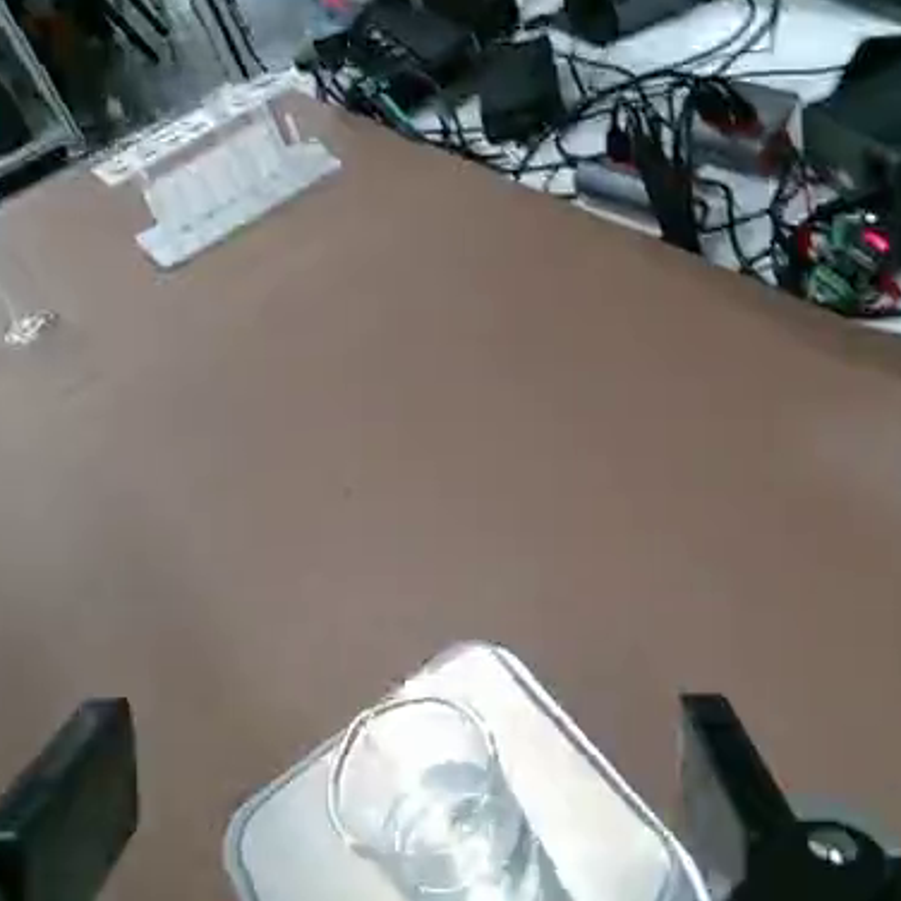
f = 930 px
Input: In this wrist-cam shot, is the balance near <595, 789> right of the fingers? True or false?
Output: true
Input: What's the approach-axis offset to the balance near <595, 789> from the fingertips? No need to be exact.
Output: roughly 19 centimetres
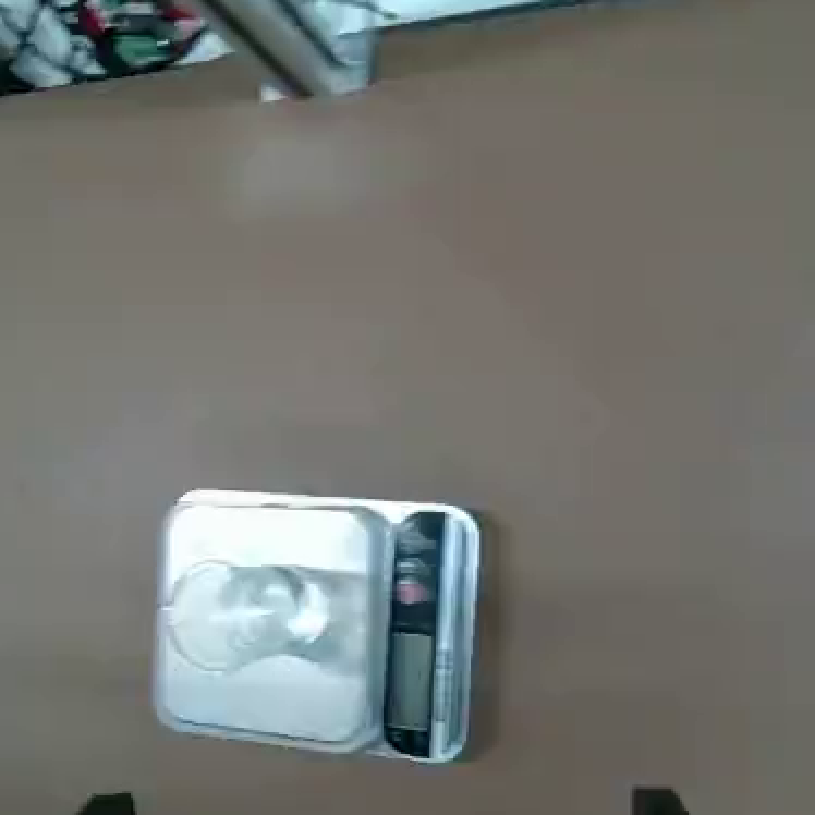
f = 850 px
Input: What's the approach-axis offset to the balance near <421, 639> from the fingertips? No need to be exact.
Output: roughly 32 centimetres
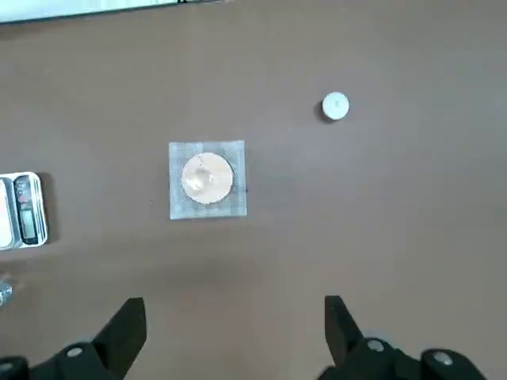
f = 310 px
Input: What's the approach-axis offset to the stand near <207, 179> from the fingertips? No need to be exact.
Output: roughly 35 centimetres
